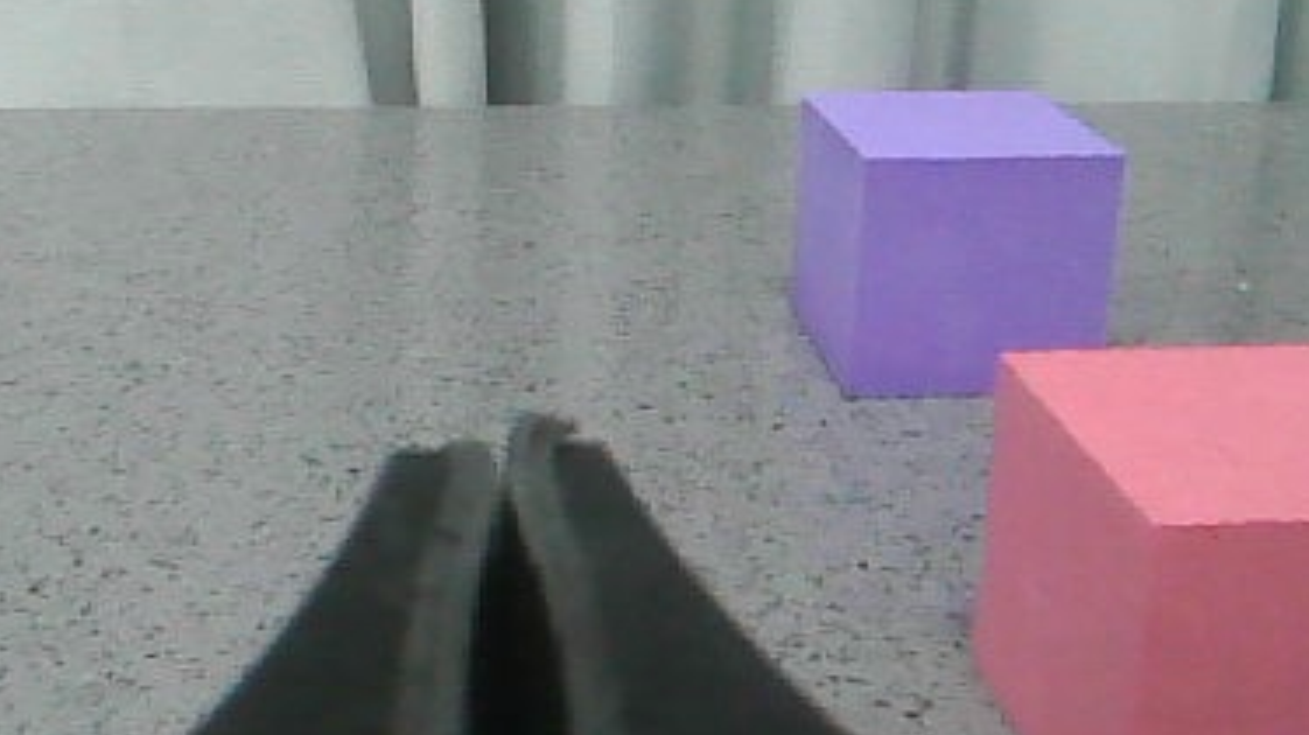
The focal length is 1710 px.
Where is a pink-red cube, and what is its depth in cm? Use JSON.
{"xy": [1272, 589], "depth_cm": 23.5}
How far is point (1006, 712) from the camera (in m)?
0.287
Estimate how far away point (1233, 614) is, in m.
0.236
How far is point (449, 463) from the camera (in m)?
0.109
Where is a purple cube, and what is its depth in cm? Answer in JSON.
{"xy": [960, 211], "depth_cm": 39.5}
